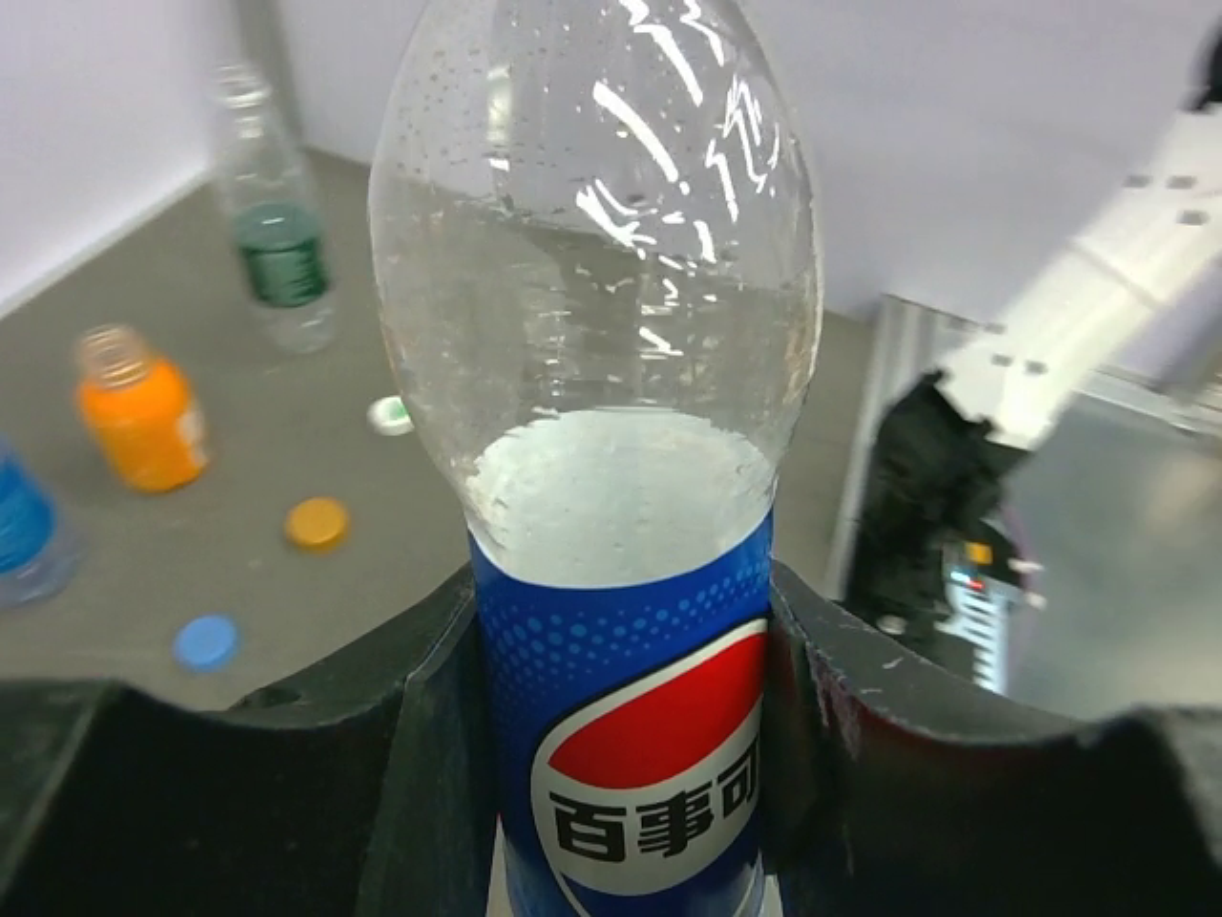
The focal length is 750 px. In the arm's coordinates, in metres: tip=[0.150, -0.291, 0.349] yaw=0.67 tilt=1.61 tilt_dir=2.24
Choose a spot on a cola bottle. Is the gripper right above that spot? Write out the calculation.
Cola bottle: pixel (611, 383)
Where the gripper would land: (625, 555)
Error right in the image ≈ -0.009 m
Error up in the image ≈ -0.019 m (as if seen from straight overhead; perspective puts the point's pixel above the landing spot)
Image right, in the arm's axes = (cos(yaw), sin(yaw)) = (cos(0.67), sin(0.67)) = (0.784, 0.621)
Image up, in the arm's axes = (-sin(yaw), cos(yaw)) = (-0.621, 0.784)
Move = error right × image right + error up × image up = -0.009 × (0.784, 0.621) + (-0.019) × (-0.621, 0.784) = (0.005, -0.020) m
Target = tip + move = (0.150, -0.291) + (0.005, -0.020) = (0.155, -0.311) m
Length of the move = √(0.005² + (-0.020)²) = 0.021 m
Lined up (within 0.02 m)? 0.021 ≥ 0.02, so no
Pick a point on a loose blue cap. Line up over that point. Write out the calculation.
Loose blue cap: pixel (203, 640)
Where the gripper would land: (625, 555)
Error right in the image ≈ -0.230 m
Error up in the image ≈ 0.135 m (as if seen from straight overhead; perspective puts the point's pixel below the landing spot)
Image right, in the arm's axes = (cos(yaw), sin(yaw)) = (cos(0.67), sin(0.67)) = (0.784, 0.621)
Image up, in the arm's axes = (-sin(yaw), cos(yaw)) = (-0.621, 0.784)
Move = error right × image right + error up × image up = -0.230 × (0.784, 0.621) + 0.135 × (-0.621, 0.784) = (-0.264, -0.037) m
Target = tip + move = (0.150, -0.291) + (-0.264, -0.037) = (-0.114, -0.328) m
Length of the move = √((-0.264)² + (-0.037)²) = 0.267 m
Lined up before moving (within 0.02 m)? 0.267 ≥ 0.02, so no
